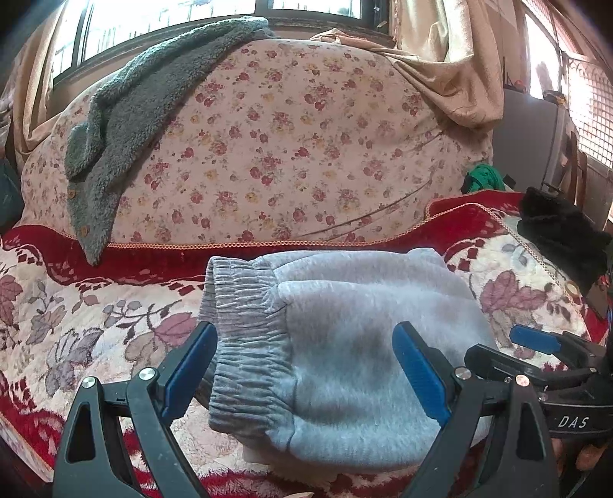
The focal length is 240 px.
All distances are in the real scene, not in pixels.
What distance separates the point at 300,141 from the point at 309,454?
0.526 metres

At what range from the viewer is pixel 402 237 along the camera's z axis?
0.509m

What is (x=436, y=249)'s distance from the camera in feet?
1.483

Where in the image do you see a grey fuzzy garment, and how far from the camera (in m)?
[134,126], 0.361 m

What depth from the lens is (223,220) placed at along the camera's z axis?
45.4 cm

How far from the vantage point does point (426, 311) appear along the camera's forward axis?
0.572 feet

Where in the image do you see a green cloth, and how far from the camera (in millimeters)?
(485, 178), 514 millimeters

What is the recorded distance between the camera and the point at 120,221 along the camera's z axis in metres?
0.410

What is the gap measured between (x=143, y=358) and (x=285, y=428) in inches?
9.11

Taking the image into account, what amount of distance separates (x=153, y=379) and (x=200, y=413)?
17.7cm

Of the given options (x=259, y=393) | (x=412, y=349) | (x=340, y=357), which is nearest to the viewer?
(x=412, y=349)

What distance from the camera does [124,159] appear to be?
0.369m

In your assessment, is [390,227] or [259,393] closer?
[259,393]

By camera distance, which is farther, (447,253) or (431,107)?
(431,107)

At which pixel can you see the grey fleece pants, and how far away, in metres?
(345, 345), 0.151 metres

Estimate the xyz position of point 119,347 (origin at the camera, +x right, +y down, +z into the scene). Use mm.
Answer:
(-252, 123, 228)

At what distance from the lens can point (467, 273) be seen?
37.6 cm

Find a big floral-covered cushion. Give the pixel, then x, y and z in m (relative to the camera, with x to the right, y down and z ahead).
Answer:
[287, 145], at (-0.037, -0.243, 0.470)

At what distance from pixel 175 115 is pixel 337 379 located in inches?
22.65

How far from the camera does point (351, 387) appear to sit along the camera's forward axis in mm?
134

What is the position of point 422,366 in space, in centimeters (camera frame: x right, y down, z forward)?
(4.7, 4.4, 7.8)
